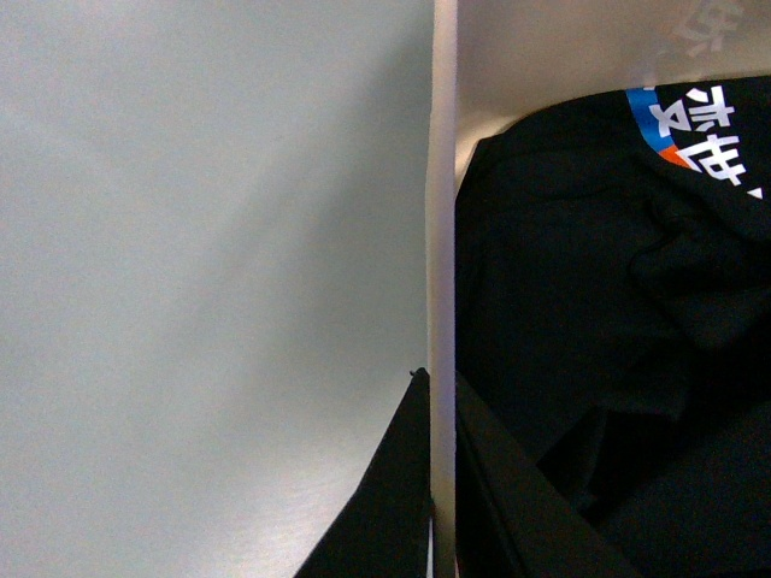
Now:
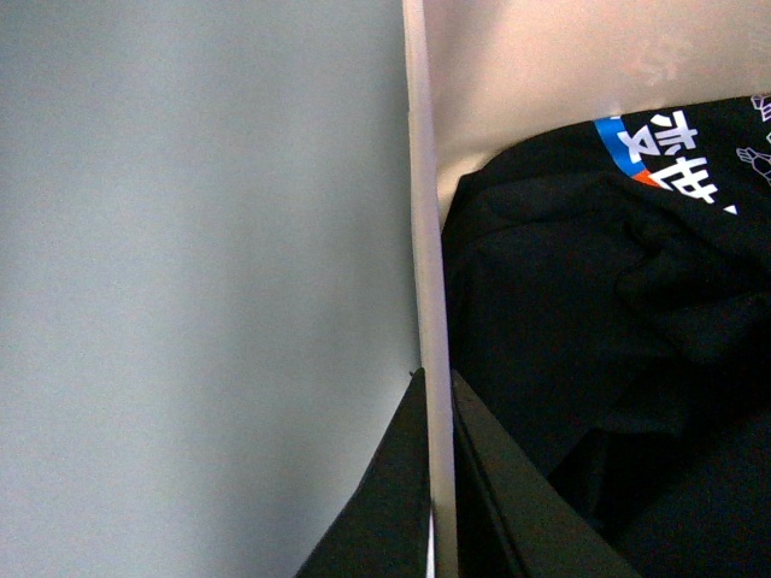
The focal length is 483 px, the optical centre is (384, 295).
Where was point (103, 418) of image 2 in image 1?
[174, 277]
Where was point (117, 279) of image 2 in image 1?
[197, 151]
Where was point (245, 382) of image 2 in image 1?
[309, 252]
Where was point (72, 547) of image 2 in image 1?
[139, 393]
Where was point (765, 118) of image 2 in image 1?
out of view
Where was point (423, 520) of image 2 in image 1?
on the gripper
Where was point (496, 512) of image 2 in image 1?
on the gripper
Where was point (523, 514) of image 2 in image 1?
on the gripper
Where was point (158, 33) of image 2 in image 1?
out of view
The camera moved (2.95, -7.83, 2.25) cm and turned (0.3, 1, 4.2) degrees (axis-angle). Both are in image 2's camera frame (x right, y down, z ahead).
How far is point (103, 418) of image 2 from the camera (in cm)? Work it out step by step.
Same point in image 1: (174, 277)
Lens distortion: small
With the camera's turn undone = (174, 277) rotated by (-0.3, -1, -4.2) degrees = (163, 295)
Disparity in y = 295 - 418 = -123 px
Pixels from centre = 295 - 295 = 0 px
Depth = (focal length * move down - pixels from centre * move ahead) / disparity = (483 * (-7.83) - 0 * 2.25) / (-123) = (-3781.89 - 0) / (-123) = -3781.89 / (-123) = 30.7 cm
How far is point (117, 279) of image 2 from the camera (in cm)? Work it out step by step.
Same point in image 1: (197, 151)
Lens distortion: small
With the camera's turn undone = (197, 151) rotated by (-0.3, -1, -4.2) degrees = (177, 167)
Disparity in y = 167 - 279 = -112 px
Pixels from centre = 167 - 295 = -128 px
Depth = (focal length * move down - pixels from centre * move ahead) / disparity = (483 * (-7.83) - (-128) * 2.25) / (-112) = (-3781.89 - (-288)) / (-112) = -3493.89 / (-112) = 31.2 cm
